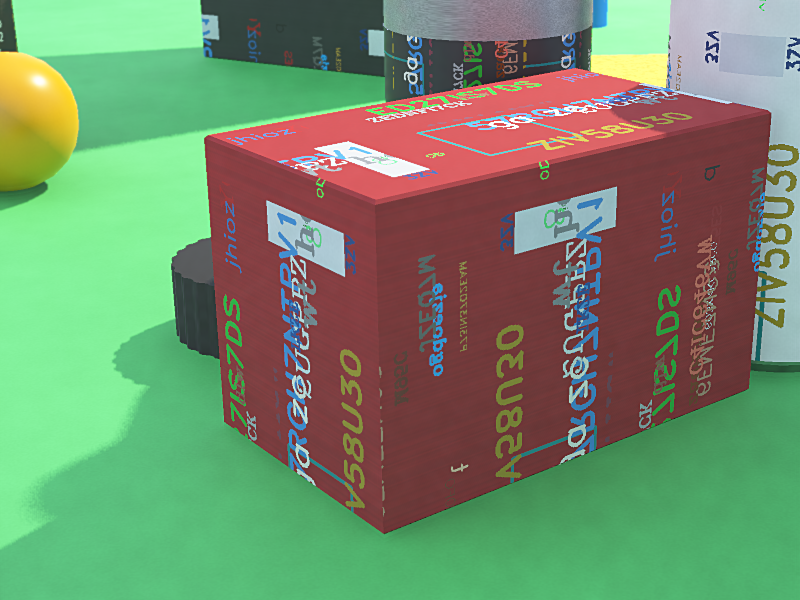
Does the point at <504, 173> or the point at <725, 298> sit farther from the camera? the point at <725, 298>
Could you tell me how far apart the point at <725, 298> and the box seen at <482, 280> really are? 87 mm
How far is the point at <774, 321> from where the picture was taken? 377 mm
how far away is the point at <709, 119> from the point at <567, 273> 58 mm
How far apart are the point at <774, 321> and the point at <540, 97> in real space, point to point? 91 mm
I'm wondering how far the point at <657, 76> is from the point at <504, 173>. 358 mm
Identify whichever of the point at <540, 97> and the box seen at <482, 280> lies farther from the camera. the point at <540, 97>
Give me the range from the camera to the point at <657, 76>. 633 mm
